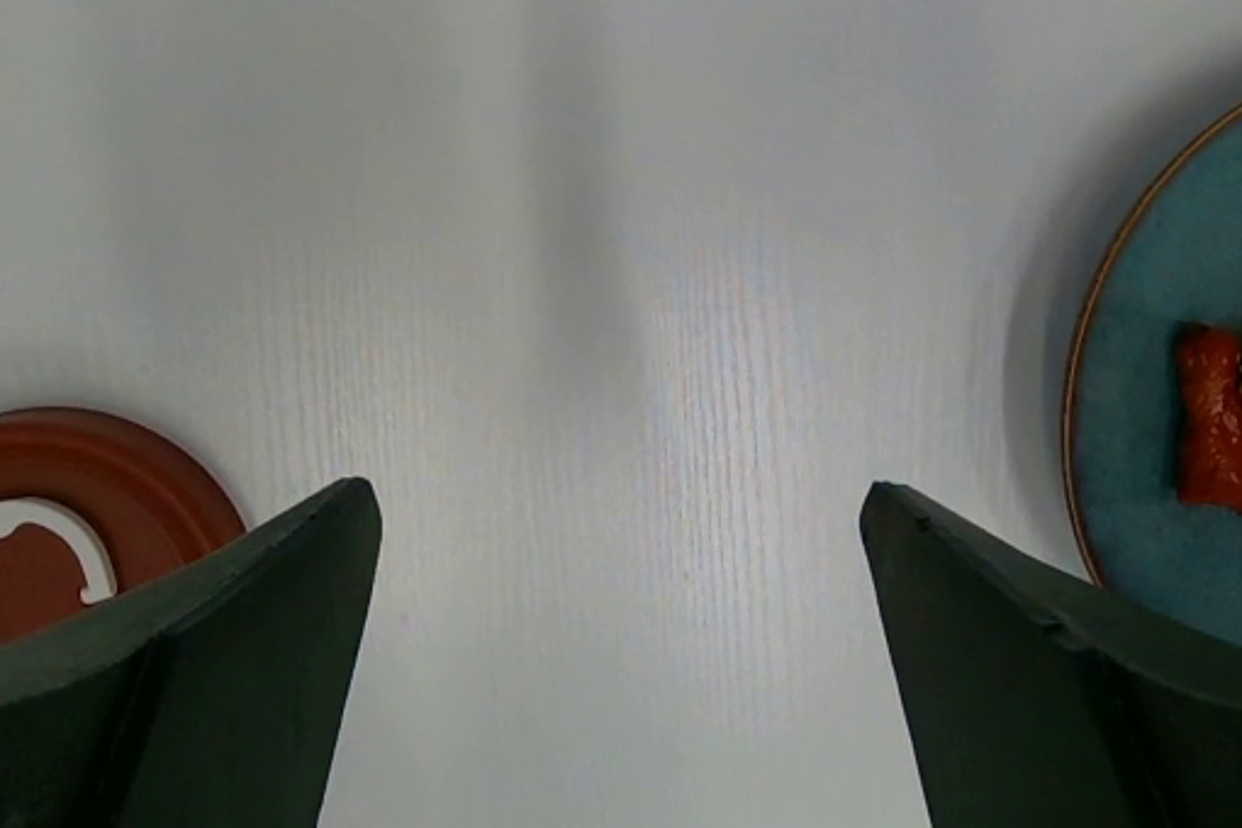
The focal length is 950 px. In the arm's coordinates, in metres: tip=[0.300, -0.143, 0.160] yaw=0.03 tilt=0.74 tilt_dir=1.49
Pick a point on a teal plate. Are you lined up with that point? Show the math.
Teal plate: at (1211, 247)
Where the gripper would land if it went straight down: (585, 389)
Gap right in the picture ≈ 0.193 m
Gap up in the picture ≈ 0.047 m
Picture right, in the arm's axes = (cos(yaw), sin(yaw)) = (cos(0.03), sin(0.03)) = (1.000, 0.030)
Picture up, in the arm's axes = (-sin(yaw), cos(yaw)) = (-0.030, 1.000)
Move = gap right × picture right + gap up × picture up = 0.193 × (1.000, 0.030) + 0.047 × (-0.030, 1.000) = (0.192, 0.053) m
Target = tip + move = (0.300, -0.143) + (0.192, 0.053) = (0.492, -0.090) m
Distance to move = √(0.192² + 0.053²) = 0.199 m
Lined up (within 0.02 m)? 0.199 ≥ 0.02, so no
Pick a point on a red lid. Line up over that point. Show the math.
Red lid: at (37, 512)
Where the gripper would land if it went straight down: (585, 389)
Gap right in the picture ≈ -0.158 m
Gap up in the picture ≈ -0.034 m
Picture right, in the arm's axes = (cos(yaw), sin(yaw)) = (cos(0.03), sin(0.03)) = (1.000, 0.030)
Picture up, in the arm's axes = (-sin(yaw), cos(yaw)) = (-0.030, 1.000)
Move = gap right × picture right + gap up × picture up = -0.158 × (1.000, 0.030) + (-0.034) × (-0.030, 1.000) = (-0.157, -0.039) m
Target = tip + move = (0.300, -0.143) + (-0.157, -0.039) = (0.143, -0.182) m
Distance to move = √((-0.157)² + (-0.039)²) = 0.162 m
Lined up before moving (within 0.02 m)? 0.162 ≥ 0.02, so no
